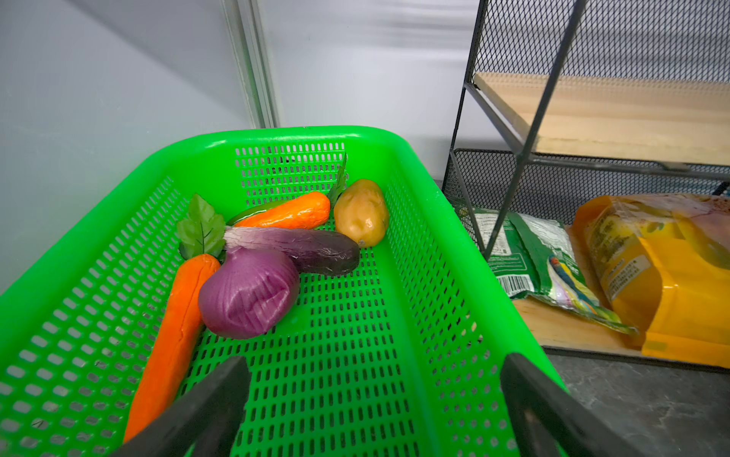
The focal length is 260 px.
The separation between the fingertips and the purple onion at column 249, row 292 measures 0.13 m.
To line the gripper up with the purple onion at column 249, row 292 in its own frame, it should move 0.09 m to the left and 0.04 m down.
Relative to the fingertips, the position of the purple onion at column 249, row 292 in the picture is higher.
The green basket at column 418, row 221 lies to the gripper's right.
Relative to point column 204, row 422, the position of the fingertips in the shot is higher.
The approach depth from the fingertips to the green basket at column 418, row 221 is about 0.13 m.
